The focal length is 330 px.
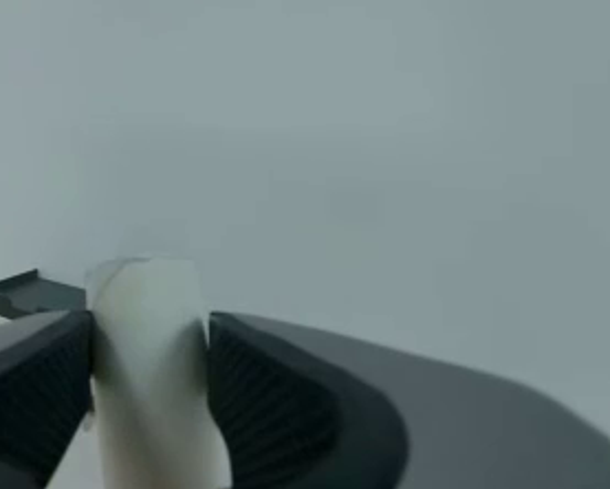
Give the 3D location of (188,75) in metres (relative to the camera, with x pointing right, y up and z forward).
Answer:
(-0.103, 0.161, 0.280)

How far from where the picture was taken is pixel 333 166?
319 mm

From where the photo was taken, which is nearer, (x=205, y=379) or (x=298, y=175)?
(x=205, y=379)

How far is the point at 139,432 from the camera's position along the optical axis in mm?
110

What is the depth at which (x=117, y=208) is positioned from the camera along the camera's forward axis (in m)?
0.282

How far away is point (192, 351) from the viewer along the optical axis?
116mm

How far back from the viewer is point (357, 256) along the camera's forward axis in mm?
334

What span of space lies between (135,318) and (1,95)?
353mm

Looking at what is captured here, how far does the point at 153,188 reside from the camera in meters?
0.287

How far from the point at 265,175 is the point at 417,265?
169mm

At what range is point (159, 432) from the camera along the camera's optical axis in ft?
0.370

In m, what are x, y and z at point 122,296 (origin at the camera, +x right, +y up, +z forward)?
(-0.058, -0.020, 0.102)

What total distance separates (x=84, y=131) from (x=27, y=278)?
0.549 feet

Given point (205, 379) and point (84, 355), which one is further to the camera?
point (205, 379)

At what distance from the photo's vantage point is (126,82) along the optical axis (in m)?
0.267

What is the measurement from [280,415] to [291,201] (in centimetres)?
24.1

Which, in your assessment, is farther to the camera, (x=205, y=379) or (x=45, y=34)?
(x=45, y=34)

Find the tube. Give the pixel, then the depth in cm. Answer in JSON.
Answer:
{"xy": [153, 437], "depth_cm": 11.2}
